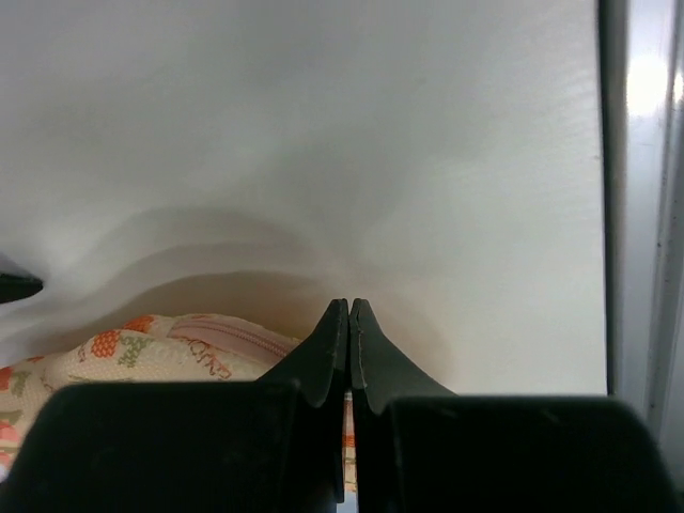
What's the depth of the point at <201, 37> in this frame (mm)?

The depth is 110 millimetres.

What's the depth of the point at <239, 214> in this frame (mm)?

The depth is 153 millimetres.

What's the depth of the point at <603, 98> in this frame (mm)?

The depth is 107 millimetres.

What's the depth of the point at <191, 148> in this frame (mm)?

The depth is 135 millimetres.

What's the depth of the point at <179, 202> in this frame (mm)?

The depth is 153 millimetres.

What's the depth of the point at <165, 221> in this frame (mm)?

The depth is 161 millimetres.

